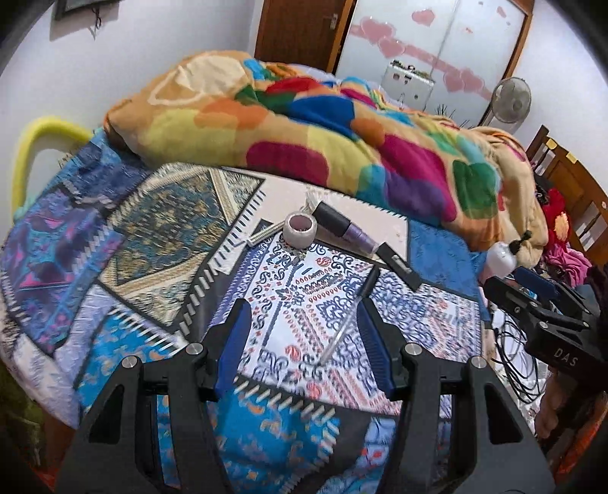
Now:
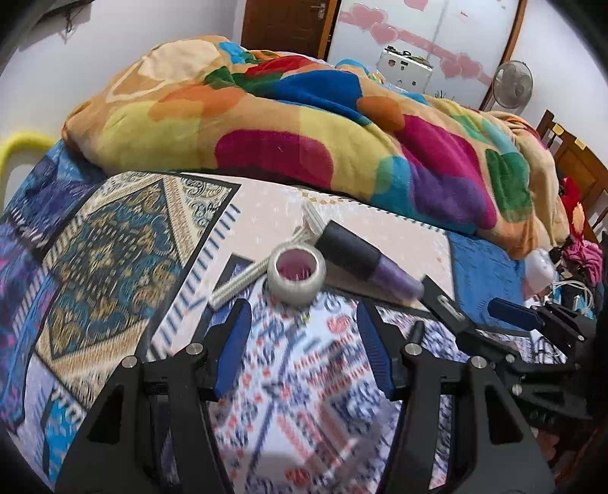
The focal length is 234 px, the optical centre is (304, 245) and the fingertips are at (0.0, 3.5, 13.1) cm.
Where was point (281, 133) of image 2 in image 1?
[294, 145]
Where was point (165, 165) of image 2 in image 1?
[208, 160]
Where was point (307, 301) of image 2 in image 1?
[305, 246]
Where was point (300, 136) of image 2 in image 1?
[306, 148]
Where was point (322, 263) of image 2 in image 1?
[315, 224]
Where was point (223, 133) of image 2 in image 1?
[252, 143]
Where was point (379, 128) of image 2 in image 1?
[365, 143]
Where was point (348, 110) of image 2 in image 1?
[343, 129]
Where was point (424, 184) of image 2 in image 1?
[396, 185]
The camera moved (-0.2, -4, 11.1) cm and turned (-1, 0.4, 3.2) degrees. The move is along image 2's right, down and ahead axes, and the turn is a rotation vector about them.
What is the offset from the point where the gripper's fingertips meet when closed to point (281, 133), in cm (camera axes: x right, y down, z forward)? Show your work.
Match in image 1: (294, 145)
Lens distortion: small
With the camera's turn undone = (294, 145) rotated by (1, -0.4, -3.2) degrees = (287, 141)
Parallax in y = 141 − 133 = 8 px, too small to triangulate
Depth by eye ≈ 23.9 cm
Right of the camera ≈ -2.5 cm
Down from the camera ≈ -12.5 cm
From the fingertips = (right, down, depth) − fingertips = (-2.5, -12.5, 23.9) − (0.0, 3.5, 13.1) = (-2.5, -16.0, 10.8) cm
Would closing now pinch that exact spot? no
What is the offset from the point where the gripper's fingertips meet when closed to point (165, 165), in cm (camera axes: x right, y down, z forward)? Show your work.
Match in image 1: (208, 160)
Lens distortion: too large to triangulate
Depth by eye ≈ 24.1 cm
Right of the camera ≈ -17.2 cm
Down from the camera ≈ -9.9 cm
From the fingertips = (right, down, depth) − fingertips = (-17.2, -9.9, 24.1) − (0.0, 3.5, 13.1) = (-17.2, -13.4, 11.0) cm
Would closing now pinch that exact spot? no
